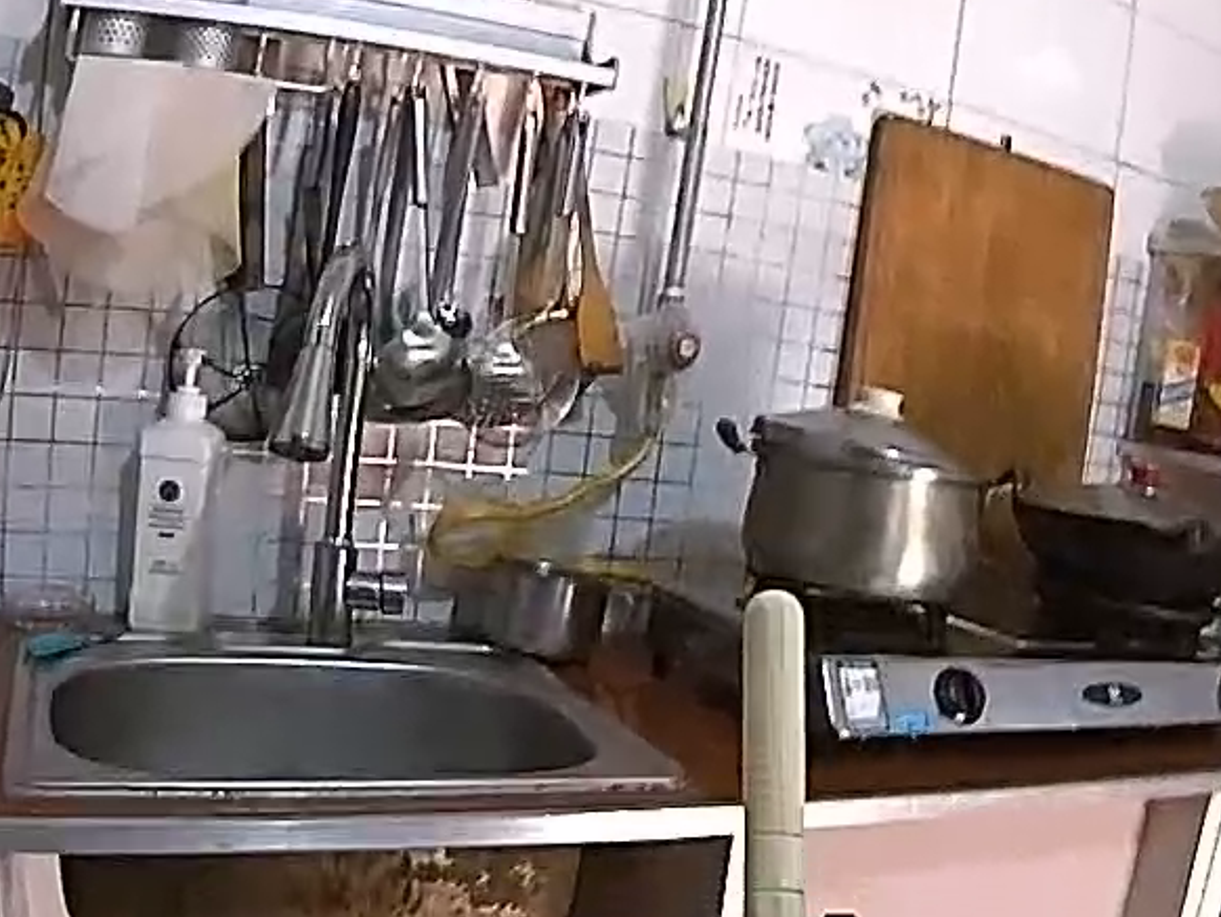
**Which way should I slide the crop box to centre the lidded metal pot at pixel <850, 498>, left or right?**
Right.

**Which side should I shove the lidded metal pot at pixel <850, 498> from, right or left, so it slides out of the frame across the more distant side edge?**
Right.

